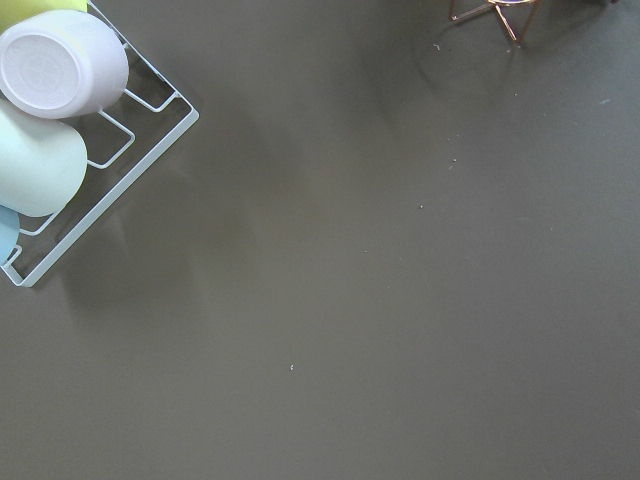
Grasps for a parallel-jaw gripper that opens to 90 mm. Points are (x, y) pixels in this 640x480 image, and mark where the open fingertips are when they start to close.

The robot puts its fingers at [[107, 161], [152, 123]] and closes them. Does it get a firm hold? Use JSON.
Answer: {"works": false, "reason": "finger_hits_object"}

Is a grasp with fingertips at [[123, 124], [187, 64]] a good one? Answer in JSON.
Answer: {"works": true}

